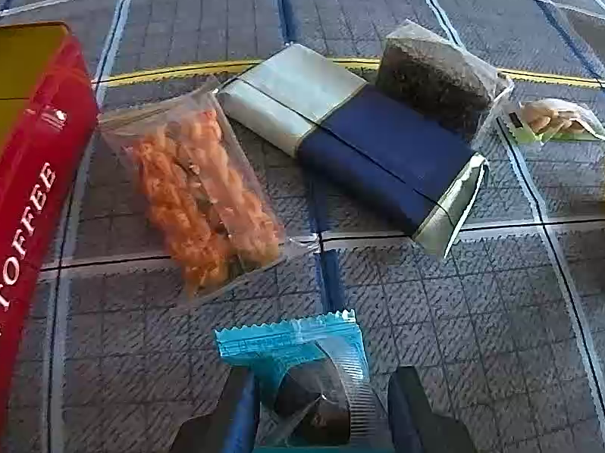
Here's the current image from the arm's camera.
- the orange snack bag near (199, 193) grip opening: 4.2 cm
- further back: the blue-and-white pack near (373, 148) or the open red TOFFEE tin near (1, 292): the blue-and-white pack
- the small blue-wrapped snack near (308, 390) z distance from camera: 11.2 cm
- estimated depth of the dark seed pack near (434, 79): 19.2 cm
